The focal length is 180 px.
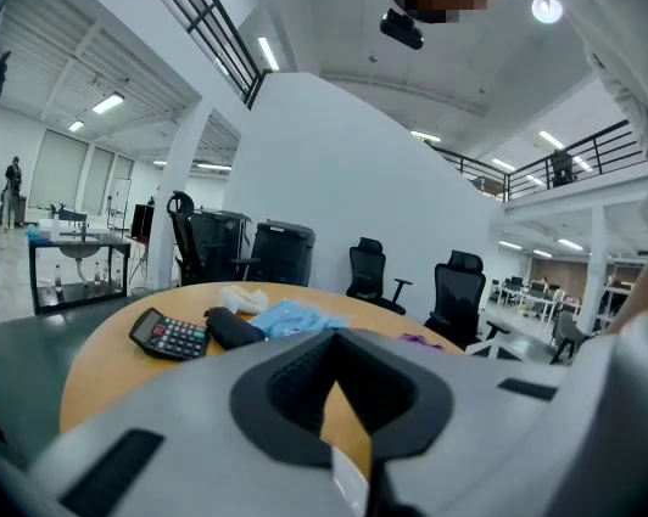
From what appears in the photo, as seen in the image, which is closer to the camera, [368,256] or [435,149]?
[368,256]

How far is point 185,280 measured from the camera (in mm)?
1158

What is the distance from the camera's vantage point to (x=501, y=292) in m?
4.209

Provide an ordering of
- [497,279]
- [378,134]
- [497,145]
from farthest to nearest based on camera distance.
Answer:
[497,279], [497,145], [378,134]

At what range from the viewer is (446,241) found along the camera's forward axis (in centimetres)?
220.5

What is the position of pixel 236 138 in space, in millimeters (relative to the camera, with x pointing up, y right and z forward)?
(1891, -1430, 2443)

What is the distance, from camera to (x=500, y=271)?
4353 millimetres

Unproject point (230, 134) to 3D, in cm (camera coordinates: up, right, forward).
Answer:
(195.2, -153.6, 240.8)

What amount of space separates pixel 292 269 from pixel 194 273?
820mm

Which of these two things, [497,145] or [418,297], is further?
[497,145]

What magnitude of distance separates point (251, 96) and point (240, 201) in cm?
189.7

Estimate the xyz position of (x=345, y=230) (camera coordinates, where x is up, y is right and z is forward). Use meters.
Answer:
(0.357, 0.271, 2.315)

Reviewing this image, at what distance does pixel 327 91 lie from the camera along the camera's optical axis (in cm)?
213.0

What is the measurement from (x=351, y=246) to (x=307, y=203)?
80.1 centimetres

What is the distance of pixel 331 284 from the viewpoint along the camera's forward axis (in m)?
2.385

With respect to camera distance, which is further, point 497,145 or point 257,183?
point 497,145

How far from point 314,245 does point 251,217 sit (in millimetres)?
981

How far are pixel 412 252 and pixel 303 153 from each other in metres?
1.991

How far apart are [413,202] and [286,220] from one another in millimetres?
1709

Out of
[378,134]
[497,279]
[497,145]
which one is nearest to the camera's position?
[378,134]

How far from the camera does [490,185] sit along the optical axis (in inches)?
133.50

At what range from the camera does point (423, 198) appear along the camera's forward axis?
85.68 inches

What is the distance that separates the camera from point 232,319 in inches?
14.43
